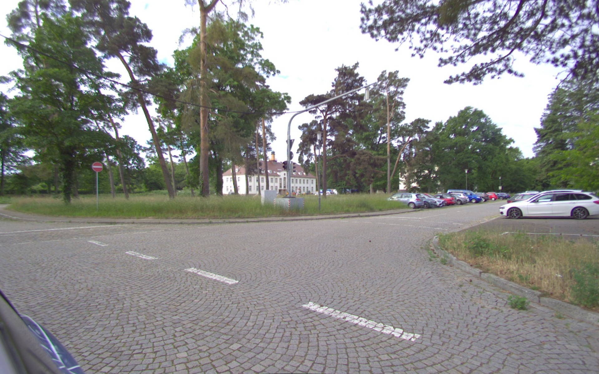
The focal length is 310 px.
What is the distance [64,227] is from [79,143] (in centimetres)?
705

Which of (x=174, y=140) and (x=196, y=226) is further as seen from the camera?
(x=174, y=140)

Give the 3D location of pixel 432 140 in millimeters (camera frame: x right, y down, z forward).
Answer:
(32398, -10494, 73047)

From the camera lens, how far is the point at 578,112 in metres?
68.8

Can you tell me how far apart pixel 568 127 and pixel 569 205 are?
71.3 m

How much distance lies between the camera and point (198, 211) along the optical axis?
18731 mm

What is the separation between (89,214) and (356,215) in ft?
56.0

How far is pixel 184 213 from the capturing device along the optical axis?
18489 millimetres

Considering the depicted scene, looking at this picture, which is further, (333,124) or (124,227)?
(333,124)

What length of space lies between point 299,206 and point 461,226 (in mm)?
9332

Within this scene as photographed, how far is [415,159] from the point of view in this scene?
7444cm

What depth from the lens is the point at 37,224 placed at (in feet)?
56.0

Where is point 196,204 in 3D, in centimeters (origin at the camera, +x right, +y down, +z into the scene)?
(-611, 111, 1934)

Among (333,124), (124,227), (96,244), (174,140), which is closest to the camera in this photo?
(96,244)

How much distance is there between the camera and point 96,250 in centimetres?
827

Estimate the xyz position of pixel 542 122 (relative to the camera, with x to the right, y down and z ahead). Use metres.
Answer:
(57.94, -14.56, 72.97)

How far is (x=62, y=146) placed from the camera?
69.8 feet

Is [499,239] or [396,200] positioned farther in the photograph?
[396,200]

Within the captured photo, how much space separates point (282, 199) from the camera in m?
22.4

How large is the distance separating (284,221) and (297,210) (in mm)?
2351

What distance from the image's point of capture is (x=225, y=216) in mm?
18291

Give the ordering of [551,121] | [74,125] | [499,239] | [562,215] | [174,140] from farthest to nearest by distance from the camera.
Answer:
[551,121], [174,140], [74,125], [562,215], [499,239]

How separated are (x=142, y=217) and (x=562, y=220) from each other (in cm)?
2281
